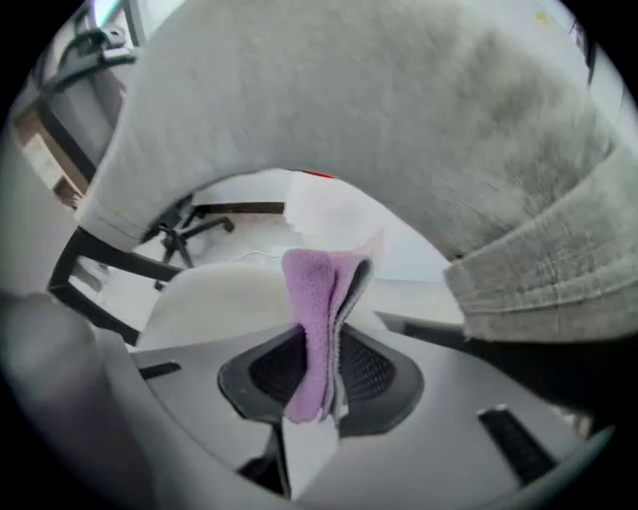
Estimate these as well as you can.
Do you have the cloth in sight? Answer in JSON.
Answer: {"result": true}
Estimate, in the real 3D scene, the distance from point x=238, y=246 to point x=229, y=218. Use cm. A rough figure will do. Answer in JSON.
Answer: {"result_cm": 26}
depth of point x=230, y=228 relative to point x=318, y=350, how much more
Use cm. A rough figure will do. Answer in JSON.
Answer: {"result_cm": 76}
